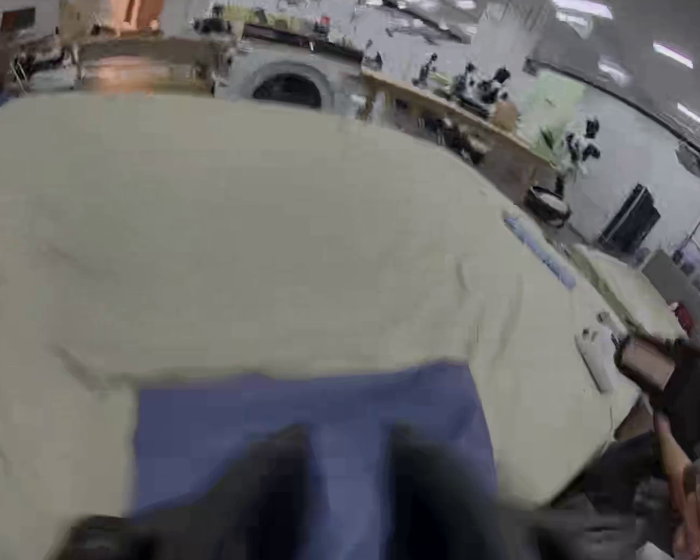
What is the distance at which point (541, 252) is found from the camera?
2.194 feet

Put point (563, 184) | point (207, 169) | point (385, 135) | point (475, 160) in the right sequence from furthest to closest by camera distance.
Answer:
1. point (475, 160)
2. point (563, 184)
3. point (385, 135)
4. point (207, 169)

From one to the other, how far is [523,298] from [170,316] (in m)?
0.500

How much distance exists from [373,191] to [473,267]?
0.224 meters

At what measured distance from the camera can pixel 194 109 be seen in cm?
62.7

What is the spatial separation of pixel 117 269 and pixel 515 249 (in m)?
0.699

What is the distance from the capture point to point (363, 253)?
385mm

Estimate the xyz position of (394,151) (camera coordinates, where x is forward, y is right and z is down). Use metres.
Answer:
(0.819, 0.127, -0.367)

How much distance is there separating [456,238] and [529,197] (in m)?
3.745

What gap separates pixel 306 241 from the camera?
1.184 feet

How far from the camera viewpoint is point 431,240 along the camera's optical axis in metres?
0.481

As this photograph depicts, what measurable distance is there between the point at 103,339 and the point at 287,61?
1365mm

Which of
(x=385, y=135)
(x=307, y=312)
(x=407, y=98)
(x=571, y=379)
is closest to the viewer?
(x=307, y=312)

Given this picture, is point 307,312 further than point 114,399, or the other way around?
point 307,312

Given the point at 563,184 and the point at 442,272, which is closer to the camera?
the point at 442,272

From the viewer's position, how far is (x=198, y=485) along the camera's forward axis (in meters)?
0.139

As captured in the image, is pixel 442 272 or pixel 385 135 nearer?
pixel 442 272

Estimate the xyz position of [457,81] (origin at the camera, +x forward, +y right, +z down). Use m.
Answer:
(4.452, 1.904, -3.518)

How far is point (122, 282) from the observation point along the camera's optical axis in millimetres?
224

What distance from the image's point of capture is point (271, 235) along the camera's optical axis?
347 mm

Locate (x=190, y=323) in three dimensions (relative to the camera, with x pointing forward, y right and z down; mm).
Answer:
(226, -130, 35)

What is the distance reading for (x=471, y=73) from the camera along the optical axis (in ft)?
13.934

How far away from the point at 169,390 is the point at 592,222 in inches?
207.36
